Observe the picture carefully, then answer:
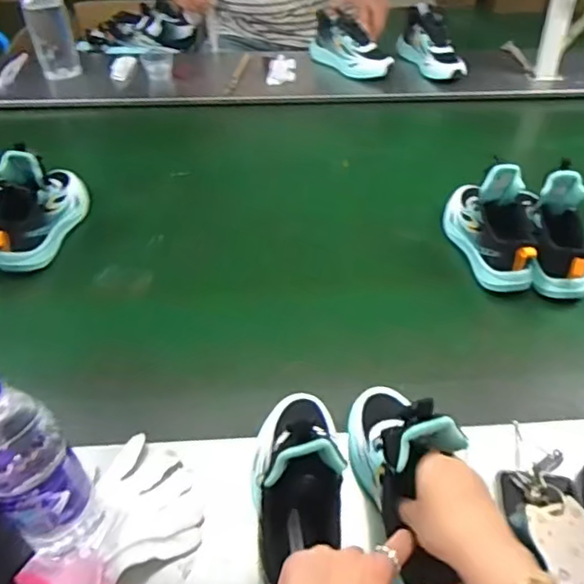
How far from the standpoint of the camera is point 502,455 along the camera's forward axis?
592 mm

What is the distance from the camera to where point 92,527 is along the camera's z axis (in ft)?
1.783

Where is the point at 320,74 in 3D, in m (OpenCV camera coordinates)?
(0.065, -0.489, 1.229)

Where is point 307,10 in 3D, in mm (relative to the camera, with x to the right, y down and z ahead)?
(42, -751, 1450)

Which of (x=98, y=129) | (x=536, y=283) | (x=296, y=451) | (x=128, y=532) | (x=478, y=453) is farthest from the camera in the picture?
(x=98, y=129)

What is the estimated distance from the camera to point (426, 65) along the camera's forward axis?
3.919 ft

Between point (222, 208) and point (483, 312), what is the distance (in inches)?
18.04

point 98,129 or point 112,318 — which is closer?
point 112,318

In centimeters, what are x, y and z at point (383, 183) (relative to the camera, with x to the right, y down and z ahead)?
(17.9, -21.3, 108.2)

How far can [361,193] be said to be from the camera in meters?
1.050

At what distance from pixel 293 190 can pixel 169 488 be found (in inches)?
24.17

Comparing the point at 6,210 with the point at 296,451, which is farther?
the point at 6,210

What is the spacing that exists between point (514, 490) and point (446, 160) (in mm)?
769

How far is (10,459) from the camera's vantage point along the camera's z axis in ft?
1.495

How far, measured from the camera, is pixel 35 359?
2.396ft

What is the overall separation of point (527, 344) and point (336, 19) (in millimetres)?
822

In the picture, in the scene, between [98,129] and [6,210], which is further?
[98,129]

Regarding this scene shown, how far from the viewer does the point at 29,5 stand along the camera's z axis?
3.579ft

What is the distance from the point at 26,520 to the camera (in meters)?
0.471

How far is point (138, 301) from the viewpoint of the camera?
79.0 cm

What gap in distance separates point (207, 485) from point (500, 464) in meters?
0.294

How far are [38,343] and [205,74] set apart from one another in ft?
2.860

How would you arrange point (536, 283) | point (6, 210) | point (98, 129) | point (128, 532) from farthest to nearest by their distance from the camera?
1. point (98, 129)
2. point (6, 210)
3. point (536, 283)
4. point (128, 532)
